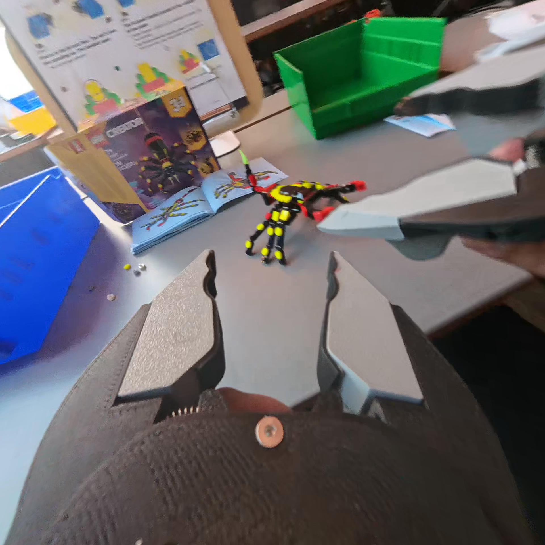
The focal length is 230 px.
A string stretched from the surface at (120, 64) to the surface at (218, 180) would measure 9 inches.
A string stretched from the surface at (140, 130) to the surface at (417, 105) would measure 13 inches.
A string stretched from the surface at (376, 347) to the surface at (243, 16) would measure 121 inches.
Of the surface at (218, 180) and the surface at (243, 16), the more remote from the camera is the surface at (243, 16).
